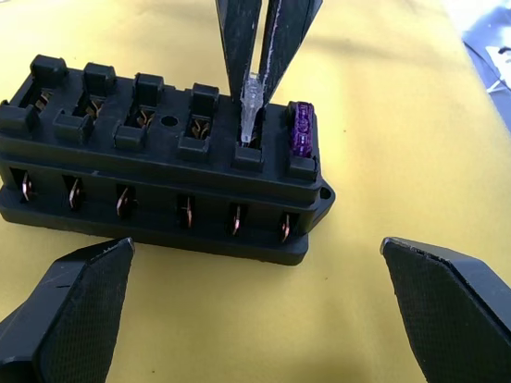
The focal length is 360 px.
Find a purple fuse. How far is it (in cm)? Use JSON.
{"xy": [301, 148], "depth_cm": 9.7}
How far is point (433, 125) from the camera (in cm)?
16.8
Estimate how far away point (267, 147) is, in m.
0.103
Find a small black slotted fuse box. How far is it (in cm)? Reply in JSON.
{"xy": [101, 153], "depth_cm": 9.4}
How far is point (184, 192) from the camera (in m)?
0.101
